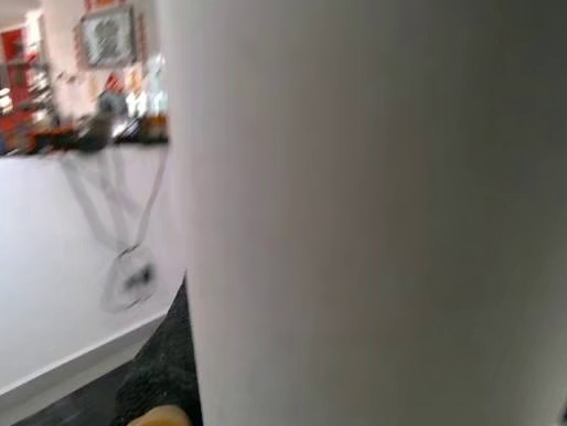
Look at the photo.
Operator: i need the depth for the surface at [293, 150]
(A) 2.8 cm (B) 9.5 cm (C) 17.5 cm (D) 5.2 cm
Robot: (D)
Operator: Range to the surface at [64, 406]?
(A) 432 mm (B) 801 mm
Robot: (A)
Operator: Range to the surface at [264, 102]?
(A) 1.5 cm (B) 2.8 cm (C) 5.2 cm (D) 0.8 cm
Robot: (C)
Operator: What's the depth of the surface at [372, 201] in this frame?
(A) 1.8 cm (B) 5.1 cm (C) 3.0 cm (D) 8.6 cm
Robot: (B)
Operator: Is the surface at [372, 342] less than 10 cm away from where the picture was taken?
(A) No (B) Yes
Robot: (B)
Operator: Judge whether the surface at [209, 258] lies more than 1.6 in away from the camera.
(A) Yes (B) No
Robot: (A)
